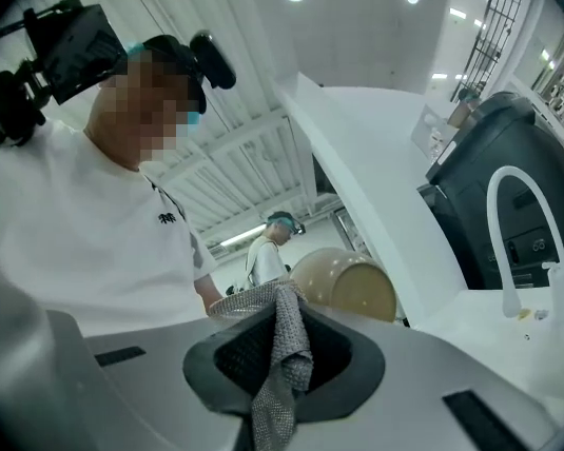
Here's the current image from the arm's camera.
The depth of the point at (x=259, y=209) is 3.19 meters.
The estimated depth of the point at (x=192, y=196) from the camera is 2.38 meters.
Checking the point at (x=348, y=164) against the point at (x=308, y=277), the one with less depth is the point at (x=308, y=277).
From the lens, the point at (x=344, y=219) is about 2.49 meters away.
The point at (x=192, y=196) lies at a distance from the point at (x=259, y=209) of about 1.30 meters.
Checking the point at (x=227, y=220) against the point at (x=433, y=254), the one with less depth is the point at (x=433, y=254).
